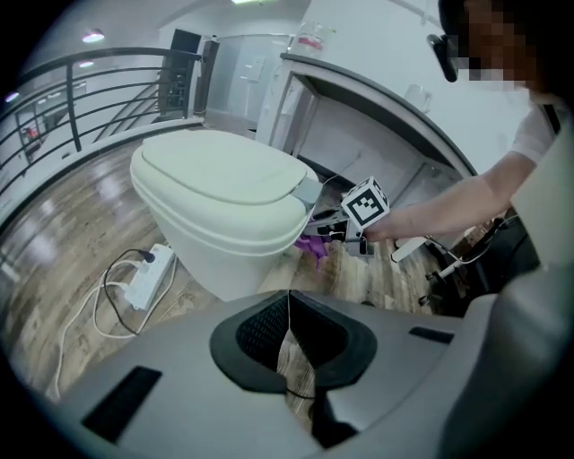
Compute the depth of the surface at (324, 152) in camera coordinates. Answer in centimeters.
125.7 centimeters
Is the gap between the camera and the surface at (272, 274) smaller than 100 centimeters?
yes
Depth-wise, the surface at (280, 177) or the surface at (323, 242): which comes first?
the surface at (280, 177)
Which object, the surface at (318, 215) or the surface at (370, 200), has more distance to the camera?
the surface at (318, 215)
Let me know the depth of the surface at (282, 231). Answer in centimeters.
11.8 centimeters
